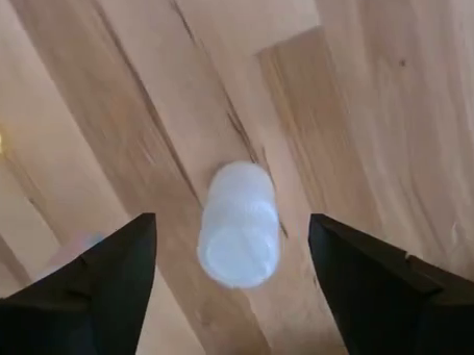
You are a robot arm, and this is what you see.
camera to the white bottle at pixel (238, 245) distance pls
Measured from the camera, the white bottle at pixel (238, 245) is 4.9 inches away.

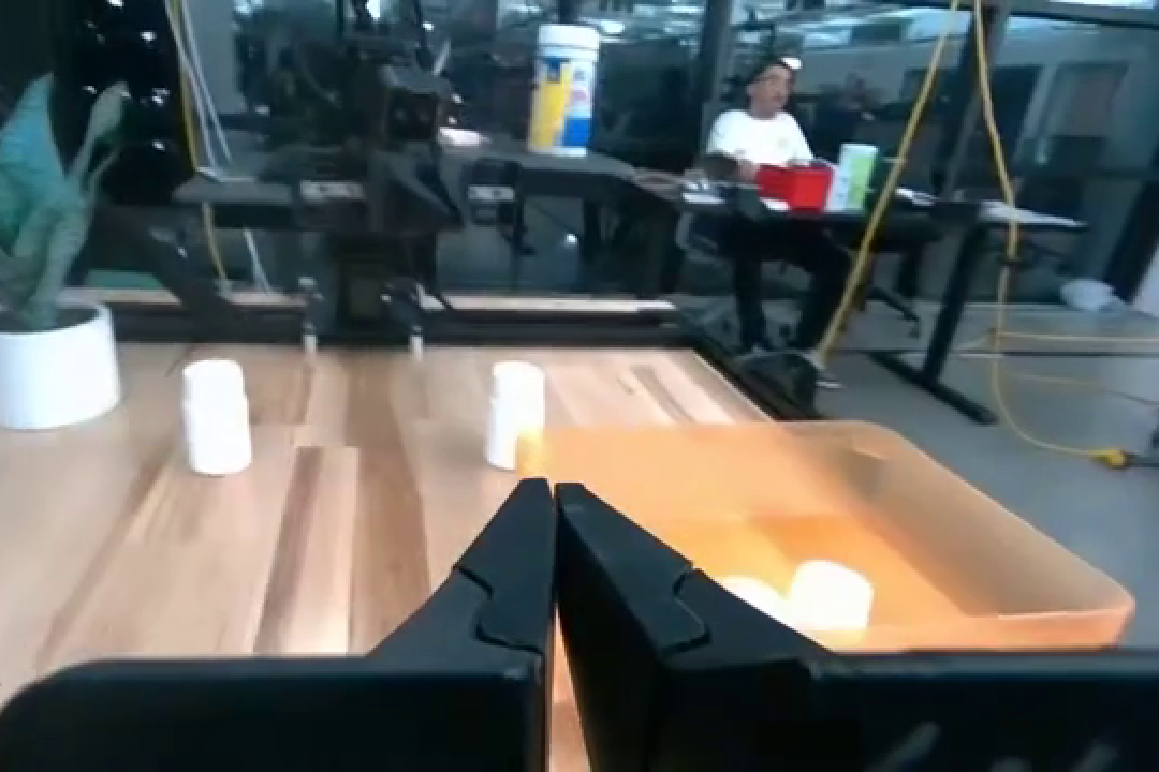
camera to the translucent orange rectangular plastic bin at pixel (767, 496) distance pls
Measured from the camera, the translucent orange rectangular plastic bin at pixel (767, 496) is 18.4 inches away.

